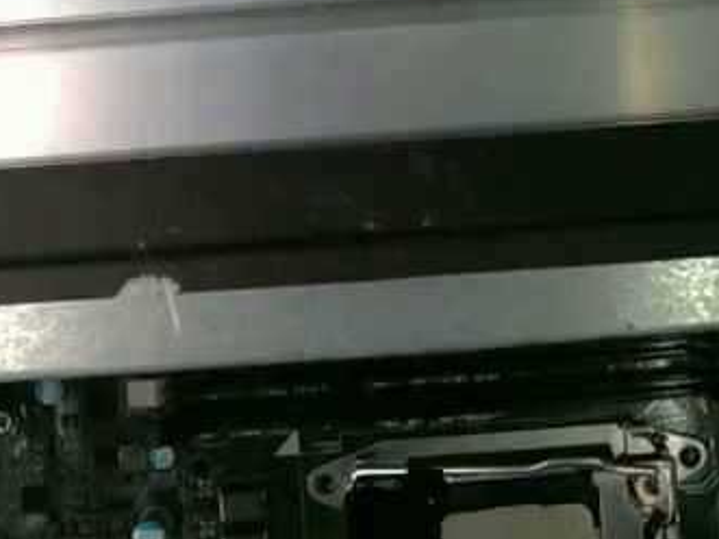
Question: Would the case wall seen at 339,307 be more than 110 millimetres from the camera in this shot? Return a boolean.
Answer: False

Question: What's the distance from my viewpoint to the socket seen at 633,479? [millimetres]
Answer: 226 millimetres

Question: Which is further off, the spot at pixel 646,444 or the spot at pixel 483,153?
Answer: The spot at pixel 646,444

